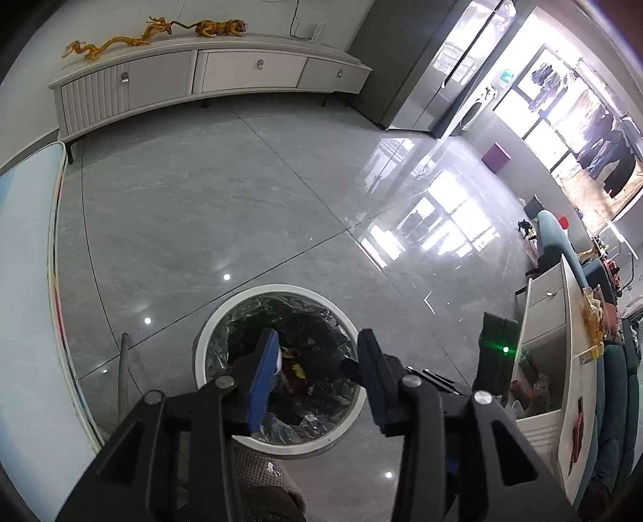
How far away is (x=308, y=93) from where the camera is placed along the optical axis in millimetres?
1446

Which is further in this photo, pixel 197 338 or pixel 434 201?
pixel 434 201

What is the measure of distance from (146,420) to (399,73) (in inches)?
72.07

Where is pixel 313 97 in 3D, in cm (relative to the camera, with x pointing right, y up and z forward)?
(-3.6, 123.3, 143.9)

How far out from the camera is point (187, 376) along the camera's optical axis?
18.27 inches

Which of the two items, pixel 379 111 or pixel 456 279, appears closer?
pixel 456 279

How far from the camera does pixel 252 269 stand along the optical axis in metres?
0.658

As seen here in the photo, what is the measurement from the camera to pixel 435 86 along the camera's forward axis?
1.268 metres

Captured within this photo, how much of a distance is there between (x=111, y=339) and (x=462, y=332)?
1.159 m

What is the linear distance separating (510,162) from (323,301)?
3835 mm

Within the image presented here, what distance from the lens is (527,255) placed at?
166.4cm

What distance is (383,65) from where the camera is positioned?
3.896ft

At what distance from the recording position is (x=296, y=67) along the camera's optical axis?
0.977m

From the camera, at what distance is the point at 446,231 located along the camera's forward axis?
1.143m

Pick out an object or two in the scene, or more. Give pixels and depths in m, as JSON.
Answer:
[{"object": "white TV cabinet", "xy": [209, 76], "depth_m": 0.752}, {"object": "round white trash bin", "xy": [209, 333], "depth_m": 0.295}, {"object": "metal leg", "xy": [123, 374], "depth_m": 0.330}]

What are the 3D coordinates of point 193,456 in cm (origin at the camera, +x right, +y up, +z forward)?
(-3.1, -4.7, 4.3)

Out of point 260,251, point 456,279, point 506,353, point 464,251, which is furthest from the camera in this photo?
point 464,251

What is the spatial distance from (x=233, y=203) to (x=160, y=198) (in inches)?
9.95
